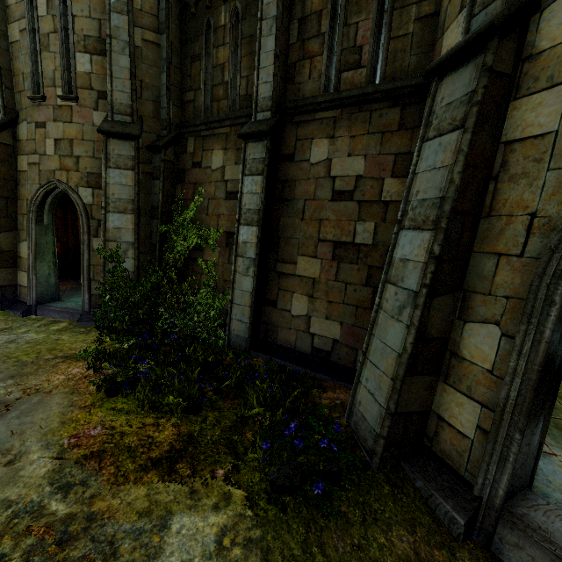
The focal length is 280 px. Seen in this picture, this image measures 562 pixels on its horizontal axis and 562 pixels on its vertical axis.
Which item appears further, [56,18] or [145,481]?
[56,18]

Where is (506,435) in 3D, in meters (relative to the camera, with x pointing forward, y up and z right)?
(3.03, -1.66, 2.43)

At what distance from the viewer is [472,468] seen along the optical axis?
11.0 ft

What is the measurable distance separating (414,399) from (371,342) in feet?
3.07

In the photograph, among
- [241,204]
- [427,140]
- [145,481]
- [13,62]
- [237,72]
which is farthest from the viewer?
[13,62]

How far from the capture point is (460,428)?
3523 millimetres

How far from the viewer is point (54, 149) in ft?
26.2

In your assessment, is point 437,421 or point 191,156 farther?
point 191,156

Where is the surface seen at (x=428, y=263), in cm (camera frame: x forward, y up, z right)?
(336, 20, 176)

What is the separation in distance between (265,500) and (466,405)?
2.66 m

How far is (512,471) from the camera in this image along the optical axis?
2.98 m

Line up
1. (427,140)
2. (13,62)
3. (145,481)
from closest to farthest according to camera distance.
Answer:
(145,481) → (427,140) → (13,62)

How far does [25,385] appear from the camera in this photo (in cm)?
495

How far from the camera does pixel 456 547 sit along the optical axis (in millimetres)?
3115

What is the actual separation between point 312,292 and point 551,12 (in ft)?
16.7

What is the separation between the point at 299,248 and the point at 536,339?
175 inches

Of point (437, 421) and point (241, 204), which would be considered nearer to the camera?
point (437, 421)

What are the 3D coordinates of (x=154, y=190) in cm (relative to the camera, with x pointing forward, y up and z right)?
(835, 270, -377)

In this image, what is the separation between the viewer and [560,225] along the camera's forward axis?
9.05 feet

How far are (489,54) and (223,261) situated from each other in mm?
6368

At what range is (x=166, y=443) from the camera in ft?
12.8

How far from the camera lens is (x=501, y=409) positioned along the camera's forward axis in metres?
3.03

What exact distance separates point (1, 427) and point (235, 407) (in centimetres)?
329
